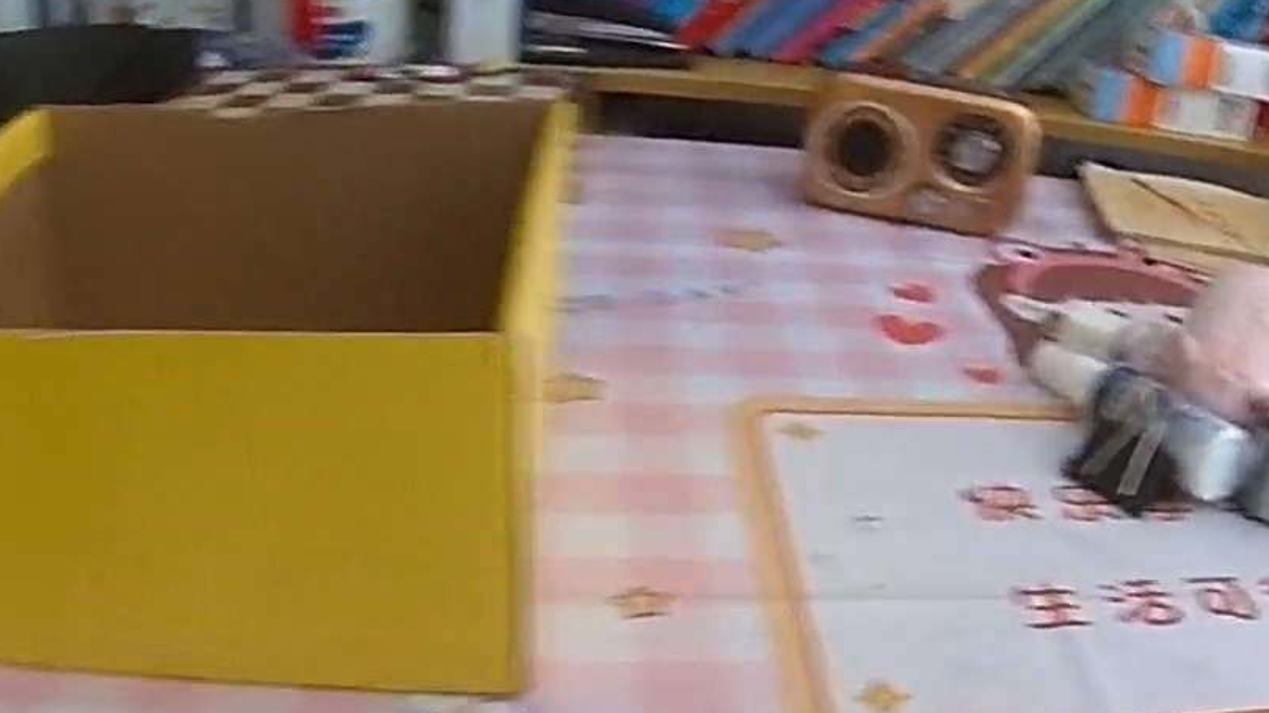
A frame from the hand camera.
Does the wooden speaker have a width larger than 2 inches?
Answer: Yes
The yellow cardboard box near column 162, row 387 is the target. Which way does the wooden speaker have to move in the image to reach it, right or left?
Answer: Left
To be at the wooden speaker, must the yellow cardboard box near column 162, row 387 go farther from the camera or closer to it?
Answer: Farther
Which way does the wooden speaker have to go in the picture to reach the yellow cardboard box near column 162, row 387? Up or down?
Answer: Down
